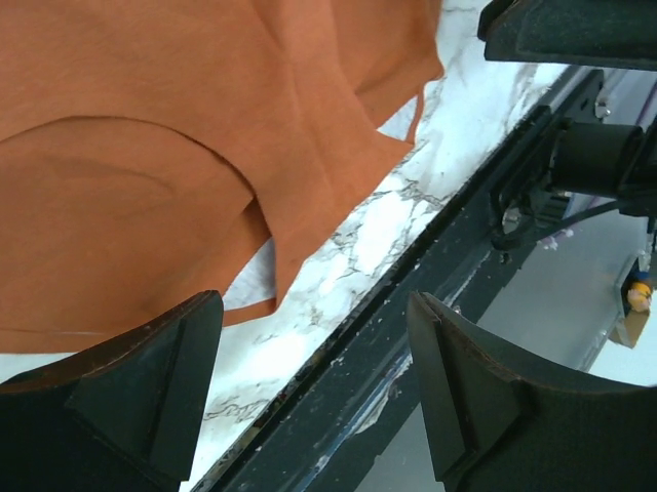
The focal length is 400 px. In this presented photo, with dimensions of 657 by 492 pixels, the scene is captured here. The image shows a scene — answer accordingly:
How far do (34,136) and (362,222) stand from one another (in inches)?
6.52

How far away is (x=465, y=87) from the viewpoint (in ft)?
0.902

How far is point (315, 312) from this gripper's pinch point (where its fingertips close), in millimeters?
95

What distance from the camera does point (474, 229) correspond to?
33.6 centimetres

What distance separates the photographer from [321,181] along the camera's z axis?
215 mm

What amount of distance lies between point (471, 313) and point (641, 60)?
0.830 feet

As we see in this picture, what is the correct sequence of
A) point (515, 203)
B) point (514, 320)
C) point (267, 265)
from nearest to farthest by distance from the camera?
1. point (267, 265)
2. point (515, 203)
3. point (514, 320)

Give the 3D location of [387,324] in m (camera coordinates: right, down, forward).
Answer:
(0.041, 0.054, 0.296)

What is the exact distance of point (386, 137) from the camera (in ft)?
0.780

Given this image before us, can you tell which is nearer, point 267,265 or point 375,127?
point 267,265

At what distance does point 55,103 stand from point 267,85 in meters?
0.082

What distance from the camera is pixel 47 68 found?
0.131m

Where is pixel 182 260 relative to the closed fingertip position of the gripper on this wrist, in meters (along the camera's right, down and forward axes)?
(-0.060, -0.014, 0.030)

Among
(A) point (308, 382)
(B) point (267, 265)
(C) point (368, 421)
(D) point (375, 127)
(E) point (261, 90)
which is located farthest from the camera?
(C) point (368, 421)

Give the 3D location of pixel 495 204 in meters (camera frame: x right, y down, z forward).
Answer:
(0.138, -0.039, 0.340)

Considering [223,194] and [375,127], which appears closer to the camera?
[223,194]

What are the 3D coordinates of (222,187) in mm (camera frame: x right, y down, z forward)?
(-49, -29, 180)

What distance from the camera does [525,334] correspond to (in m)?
0.477

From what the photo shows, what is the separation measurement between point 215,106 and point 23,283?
9.9 cm

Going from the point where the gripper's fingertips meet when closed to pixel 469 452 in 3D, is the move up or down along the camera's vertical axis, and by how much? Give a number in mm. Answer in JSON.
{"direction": "down", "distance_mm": 24}

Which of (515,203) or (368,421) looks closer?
(368,421)

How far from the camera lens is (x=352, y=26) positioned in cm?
20.2

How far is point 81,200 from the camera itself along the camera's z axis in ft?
0.483

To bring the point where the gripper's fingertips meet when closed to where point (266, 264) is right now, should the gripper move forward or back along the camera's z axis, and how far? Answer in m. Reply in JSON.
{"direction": "forward", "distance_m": 0.061}

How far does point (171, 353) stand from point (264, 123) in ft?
0.385

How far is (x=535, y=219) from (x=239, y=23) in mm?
311

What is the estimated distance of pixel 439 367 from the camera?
10.7 centimetres
